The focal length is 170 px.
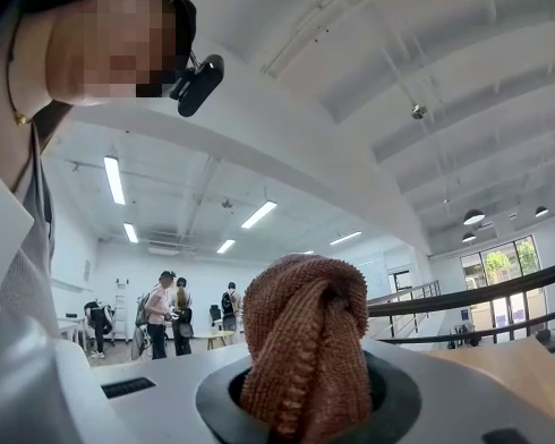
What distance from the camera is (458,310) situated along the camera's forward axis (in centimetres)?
409.2

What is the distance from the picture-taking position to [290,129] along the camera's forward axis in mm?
1679

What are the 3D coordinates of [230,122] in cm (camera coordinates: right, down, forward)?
(-36.9, -74.7, 125.0)

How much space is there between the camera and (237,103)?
4.477 ft

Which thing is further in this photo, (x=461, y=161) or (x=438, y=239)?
(x=438, y=239)

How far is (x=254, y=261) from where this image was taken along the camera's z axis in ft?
25.007

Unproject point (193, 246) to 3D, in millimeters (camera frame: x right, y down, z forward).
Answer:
(-3193, 837, 6289)

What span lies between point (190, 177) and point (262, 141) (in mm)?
2818

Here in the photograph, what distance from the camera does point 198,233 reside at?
6.328 m

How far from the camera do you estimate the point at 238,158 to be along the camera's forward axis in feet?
4.485

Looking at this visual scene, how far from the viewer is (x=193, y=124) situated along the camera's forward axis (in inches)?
42.00

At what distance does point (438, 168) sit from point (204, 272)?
8408 mm

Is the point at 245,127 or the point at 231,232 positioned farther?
the point at 231,232

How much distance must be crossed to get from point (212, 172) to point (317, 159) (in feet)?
8.056

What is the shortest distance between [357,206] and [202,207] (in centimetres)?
425.7

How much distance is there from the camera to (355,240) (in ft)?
19.867

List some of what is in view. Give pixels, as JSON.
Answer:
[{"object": "cloth", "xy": [307, 340]}]
